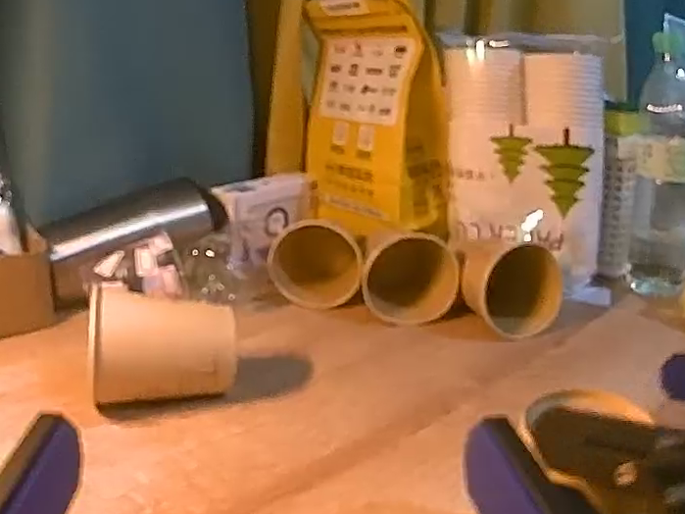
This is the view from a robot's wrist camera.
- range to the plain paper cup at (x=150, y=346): 0.32 m
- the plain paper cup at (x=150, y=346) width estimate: 0.06 m
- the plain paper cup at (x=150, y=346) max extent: 0.08 m
